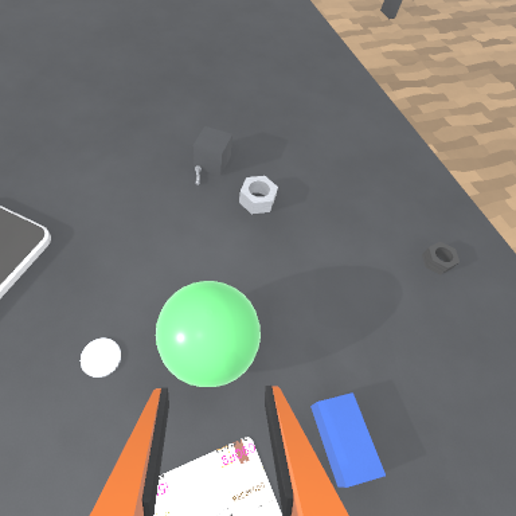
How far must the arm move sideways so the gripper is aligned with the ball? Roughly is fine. 4 mm left.
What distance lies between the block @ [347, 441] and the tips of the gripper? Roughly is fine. The gap is 120 mm.
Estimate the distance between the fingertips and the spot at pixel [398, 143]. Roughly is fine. My estimate: 313 mm.
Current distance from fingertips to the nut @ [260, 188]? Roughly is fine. Something like 208 mm.
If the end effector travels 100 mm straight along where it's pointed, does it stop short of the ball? no
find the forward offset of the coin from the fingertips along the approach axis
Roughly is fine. Close to 95 mm.
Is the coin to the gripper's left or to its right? Confirmed: left.
